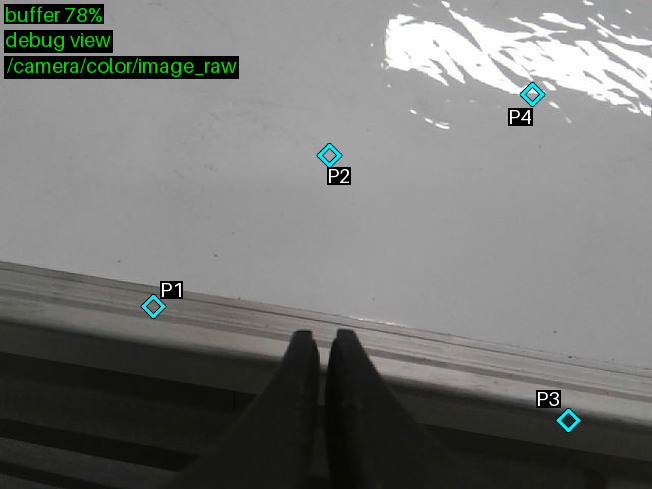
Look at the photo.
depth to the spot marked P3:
7 inches
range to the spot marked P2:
8 inches
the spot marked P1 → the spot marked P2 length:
3 inches
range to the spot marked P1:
7 inches
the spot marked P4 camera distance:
8 inches
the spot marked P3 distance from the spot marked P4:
5 inches
